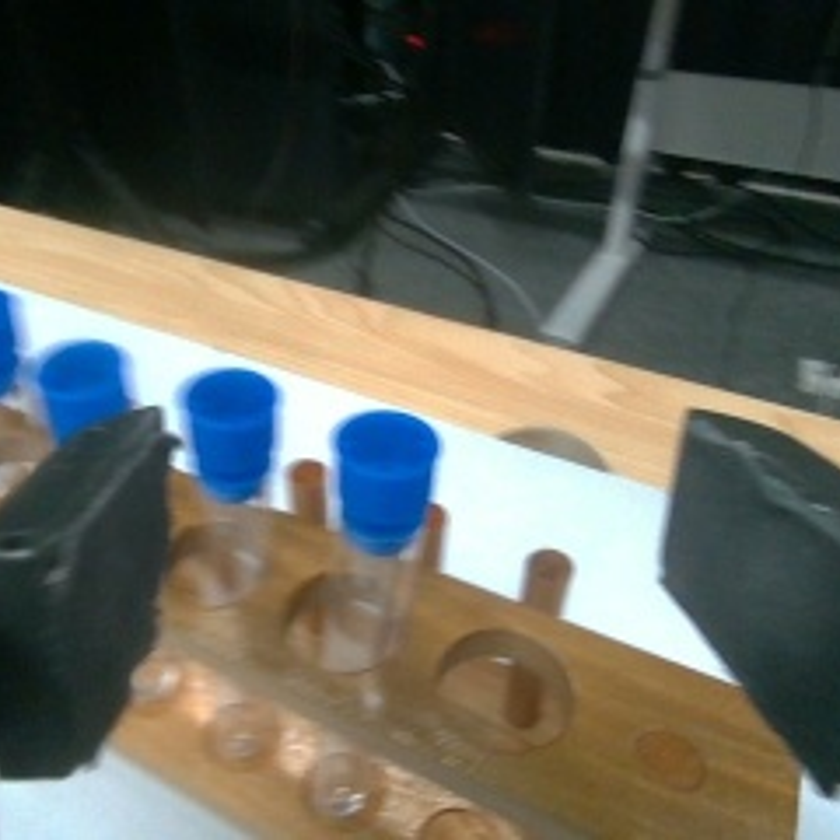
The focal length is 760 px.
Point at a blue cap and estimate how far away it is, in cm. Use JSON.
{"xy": [386, 446], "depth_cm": 12.3}
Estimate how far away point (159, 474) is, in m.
0.092
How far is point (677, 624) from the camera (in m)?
0.234
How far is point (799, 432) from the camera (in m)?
0.325
